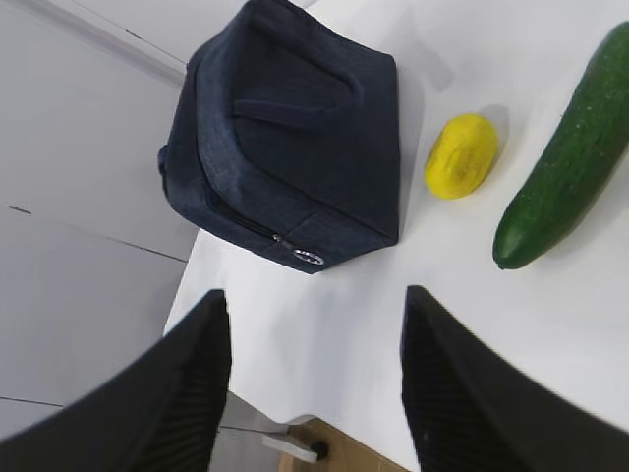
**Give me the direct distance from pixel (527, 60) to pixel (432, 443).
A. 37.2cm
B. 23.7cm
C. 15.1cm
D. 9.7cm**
A.

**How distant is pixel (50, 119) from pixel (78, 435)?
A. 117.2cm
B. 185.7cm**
A.

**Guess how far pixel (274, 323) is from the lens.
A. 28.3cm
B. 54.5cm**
B.

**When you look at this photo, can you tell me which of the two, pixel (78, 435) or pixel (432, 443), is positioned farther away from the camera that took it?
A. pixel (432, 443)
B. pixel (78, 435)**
A.

